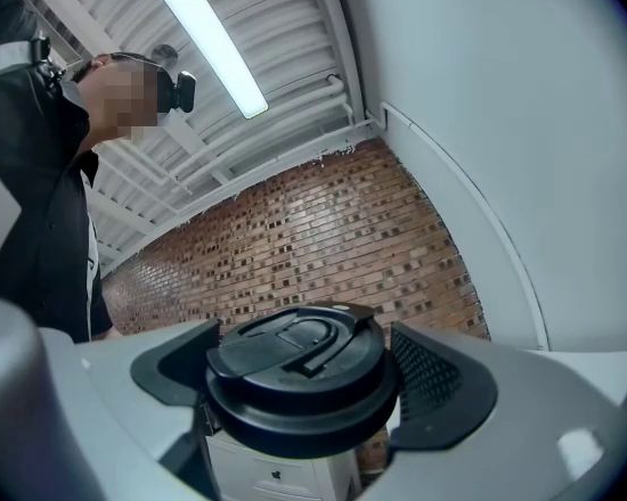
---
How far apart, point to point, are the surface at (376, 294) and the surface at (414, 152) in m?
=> about 0.930 m
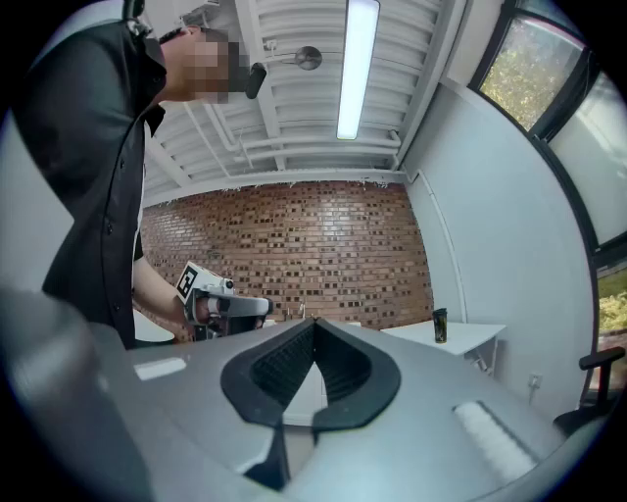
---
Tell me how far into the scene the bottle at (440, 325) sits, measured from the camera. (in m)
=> about 0.633 m
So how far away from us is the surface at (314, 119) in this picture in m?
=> about 1.407 m
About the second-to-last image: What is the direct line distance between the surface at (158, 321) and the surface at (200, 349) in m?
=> about 2.143 m
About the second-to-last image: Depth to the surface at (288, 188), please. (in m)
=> about 1.412 m
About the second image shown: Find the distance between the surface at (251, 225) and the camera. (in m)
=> about 1.600 m
